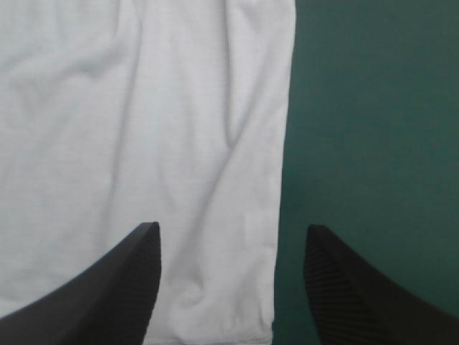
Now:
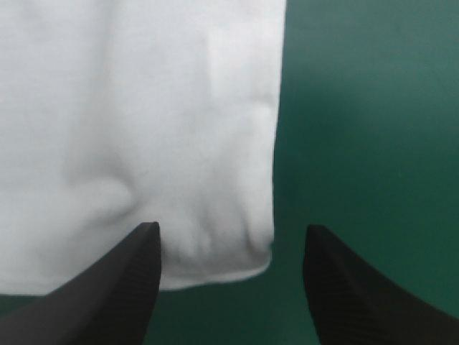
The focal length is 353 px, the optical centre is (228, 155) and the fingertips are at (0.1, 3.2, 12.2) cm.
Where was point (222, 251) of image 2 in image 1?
[246, 325]
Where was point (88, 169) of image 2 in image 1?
[181, 274]
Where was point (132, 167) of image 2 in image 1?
[204, 274]
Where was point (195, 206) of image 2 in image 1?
[233, 300]
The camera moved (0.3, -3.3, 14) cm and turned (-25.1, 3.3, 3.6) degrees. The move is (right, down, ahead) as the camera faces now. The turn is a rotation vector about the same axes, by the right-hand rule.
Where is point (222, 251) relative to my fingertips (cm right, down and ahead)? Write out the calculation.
Same point in image 1: (246, 325)
Lens distortion: small
With the camera's turn undone = (246, 325) rotated by (25.1, -3.3, -3.6) degrees = (230, 158)
Disparity in y = 158 − 251 = -93 px
Pixels from centre = 158 − 155 = 3 px
Depth = (focal length × move down − pixels from centre × move ahead) / disparity = (353 × (-3.3) − 3 × 14) / (-93) = (-1164.9 − 42) / (-93) = -1206.9 / (-93) = 13.0 cm
Right of the camera = (x − centre x) × depth / focal length = (222 − 228) × 13.0 / 353 = -0.2 cm
Down from the camera = (y − centre y) × depth / focal length = (251 − 155) × 13.0 / 353 = 3.5 cm
Offset = (right, down, depth) − fingertips = (-0.2, 3.5, 13.0) − (0.1, 3.2, 12.2) = (-0.3, 0.3, 0.8) cm
Between the fingers? maybe
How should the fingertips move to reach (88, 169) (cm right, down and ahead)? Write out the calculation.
Same point in image 1: (181, 274)
Lens distortion: small
With the camera's turn undone = (181, 274) rotated by (25.1, -3.3, -3.6) degrees = (165, 119)
Disparity in x = 165 − 88 = 77 px
Pixels from centre = 165 − 228 = -63 px
Depth = (focal length × move right − pixels from centre × move ahead) / disparity = (353 × 0.3 − (-63) × 14) / 77 = (105.9 − (-882)) / 77 = 987.9 / 77 = 12.8 cm
Right of the camera = (x − centre x) × depth / focal length = (88 − 228) × 12.8 / 353 = -5.1 cm
Down from the camera = (y − centre y) × depth / focal length = (169 − 155) × 12.8 / 353 = 0.5 cm
Offset = (right, down, depth) − fingertips = (-5.1, 0.5, 12.8) − (0.1, 3.2, 12.2) = (-5.2, -2.7, 0.6) cm
Between the fingers? no
